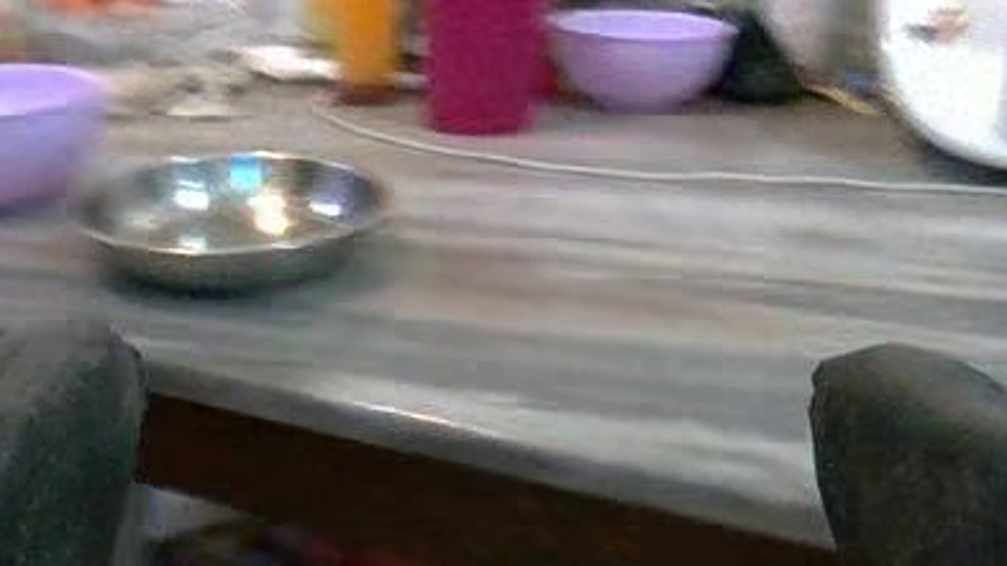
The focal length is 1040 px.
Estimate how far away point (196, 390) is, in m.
0.365
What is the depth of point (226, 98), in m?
0.724
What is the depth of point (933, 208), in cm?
52.5
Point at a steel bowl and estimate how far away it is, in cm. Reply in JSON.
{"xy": [226, 224], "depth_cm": 47.1}
